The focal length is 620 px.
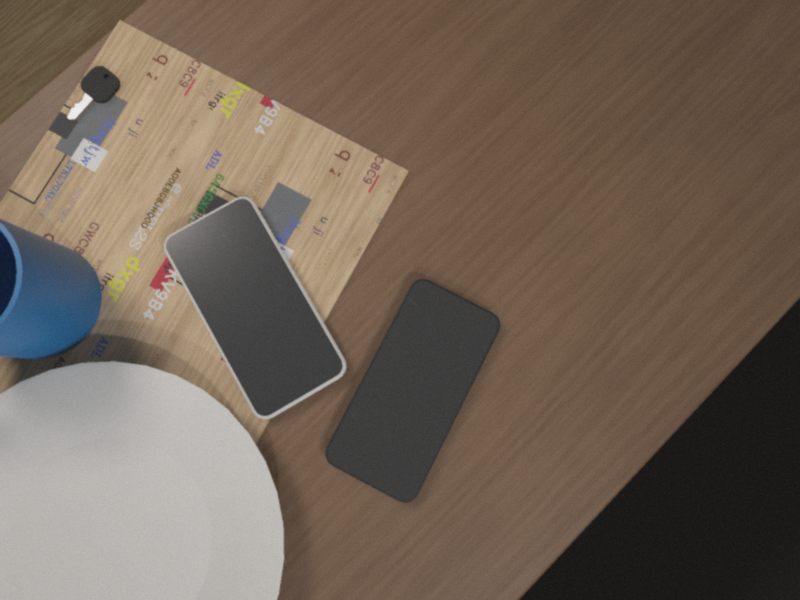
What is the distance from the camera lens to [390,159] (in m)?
0.468

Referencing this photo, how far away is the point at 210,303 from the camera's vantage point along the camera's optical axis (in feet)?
1.445

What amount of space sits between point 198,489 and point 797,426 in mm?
764

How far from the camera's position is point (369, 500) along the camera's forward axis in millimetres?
433

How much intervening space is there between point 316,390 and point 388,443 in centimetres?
6.3

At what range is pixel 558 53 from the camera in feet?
1.580

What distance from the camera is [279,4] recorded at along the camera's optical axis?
48.4 cm

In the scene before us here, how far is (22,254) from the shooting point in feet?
1.166

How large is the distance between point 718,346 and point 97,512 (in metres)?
0.456

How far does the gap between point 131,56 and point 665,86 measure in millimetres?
413

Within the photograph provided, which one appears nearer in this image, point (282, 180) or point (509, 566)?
point (509, 566)

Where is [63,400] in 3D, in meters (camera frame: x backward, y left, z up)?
(-0.423, 0.231, -0.069)

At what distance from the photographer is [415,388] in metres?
0.436

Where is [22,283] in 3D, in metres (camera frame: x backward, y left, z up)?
(-0.351, 0.215, 0.009)

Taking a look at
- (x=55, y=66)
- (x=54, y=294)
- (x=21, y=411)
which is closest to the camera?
(x=54, y=294)

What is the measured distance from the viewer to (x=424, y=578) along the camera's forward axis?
426 mm

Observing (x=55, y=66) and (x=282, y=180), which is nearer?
(x=282, y=180)

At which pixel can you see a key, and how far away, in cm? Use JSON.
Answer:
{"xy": [96, 89], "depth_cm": 46.6}
